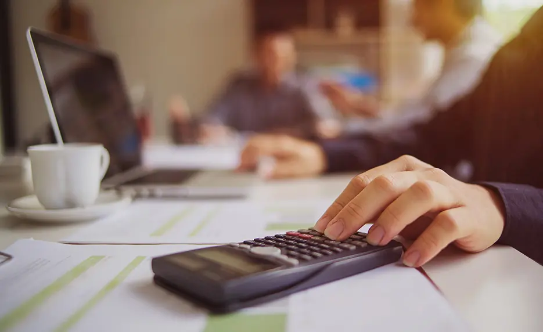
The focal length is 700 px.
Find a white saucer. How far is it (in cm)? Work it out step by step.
Position in the image: (71, 214)
Edge pixels: (9, 212), (131, 201)
Size in pixels = √((131 − 9)² + (212 − 201)²) = 122 px
Physical size ≈ 11.4 cm
Depth = focal length × physical size ÷ size in pixels = 700 × 11.4 ÷ 122 = 65.4 cm
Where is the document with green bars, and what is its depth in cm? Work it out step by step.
Position in the image: (200, 223)
Edge pixels: (63, 241), (325, 209)
Size in pixels = √((325 − 63)² + (241 − 209)²) = 264 px
Physical size ≈ 24.8 cm
Depth = focal length × physical size ÷ size in pixels = 700 × 24.8 ÷ 264 = 65.8 cm
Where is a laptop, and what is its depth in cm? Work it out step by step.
Position in the image: (112, 119)
Edge pixels: (27, 36), (243, 196)
Size in pixels = √((243 − 27)² + (196 − 36)²) = 269 px
Physical size ≈ 31.4 cm
Depth = focal length × physical size ÷ size in pixels = 700 × 31.4 ÷ 269 = 81.7 cm
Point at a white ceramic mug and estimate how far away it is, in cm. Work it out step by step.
Position in the image: (68, 173)
Edge pixels: (32, 179), (108, 166)
Size in pixels = √((108 − 32)² + (179 − 166)²) = 77 px
Physical size ≈ 7.3 cm
Depth = focal length × physical size ÷ size in pixels = 700 × 7.3 ÷ 77 = 66.4 cm
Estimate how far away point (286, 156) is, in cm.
96.3
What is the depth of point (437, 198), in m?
0.520
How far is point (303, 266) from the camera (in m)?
0.477
